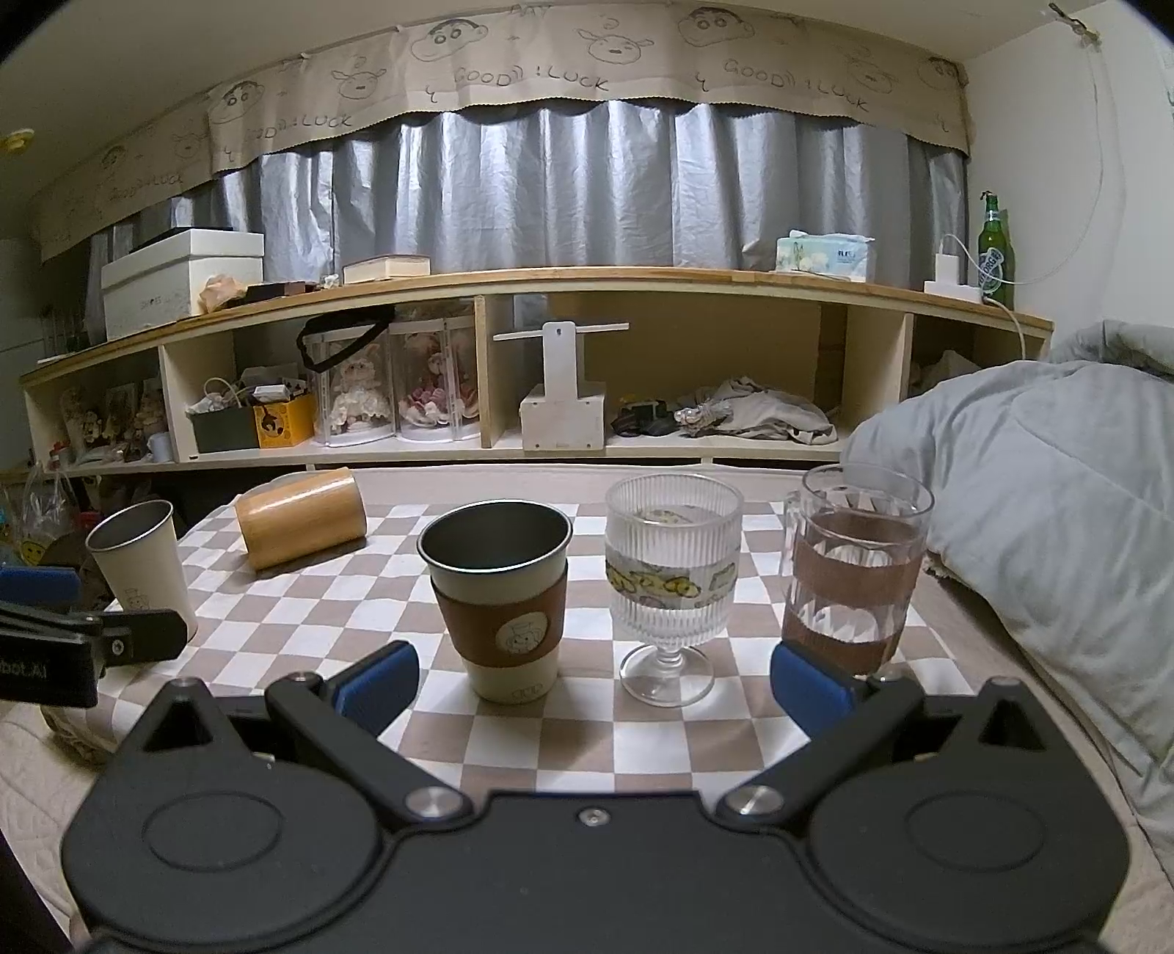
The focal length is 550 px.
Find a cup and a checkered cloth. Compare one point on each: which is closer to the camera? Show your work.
Cup: at (499, 647), depth ≈ 28.9 cm
Checkered cloth: at (320, 614), depth ≈ 39.9 cm
Depths: 28.9 < 39.9
Closer: cup
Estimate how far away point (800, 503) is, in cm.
29.9
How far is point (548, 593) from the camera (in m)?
0.287
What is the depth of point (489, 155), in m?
0.987
